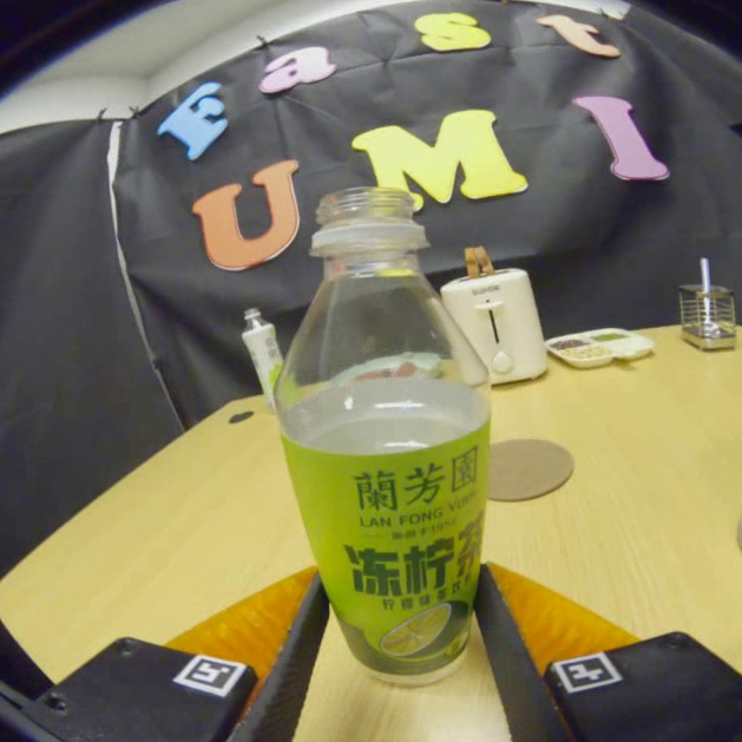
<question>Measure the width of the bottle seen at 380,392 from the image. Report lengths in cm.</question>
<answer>5.4 cm</answer>
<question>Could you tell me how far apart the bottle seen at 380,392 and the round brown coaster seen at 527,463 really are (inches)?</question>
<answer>Looks like 9.5 in.</answer>
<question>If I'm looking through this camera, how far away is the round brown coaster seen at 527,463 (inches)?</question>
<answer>About 11.8 in from the camera.</answer>
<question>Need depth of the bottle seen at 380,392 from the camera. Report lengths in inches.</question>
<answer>3.5 in from the camera.</answer>
